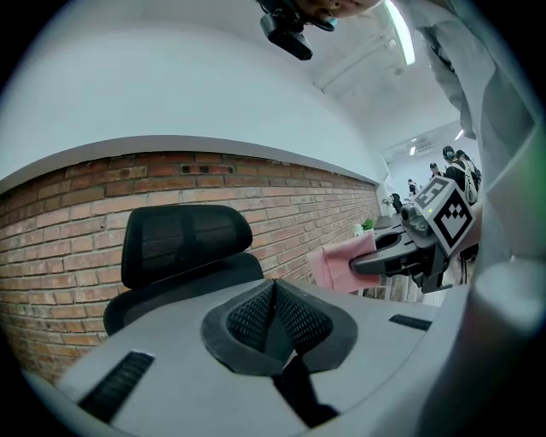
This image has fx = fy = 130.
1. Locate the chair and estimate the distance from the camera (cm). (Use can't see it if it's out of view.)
(183, 243), 27.1 centimeters
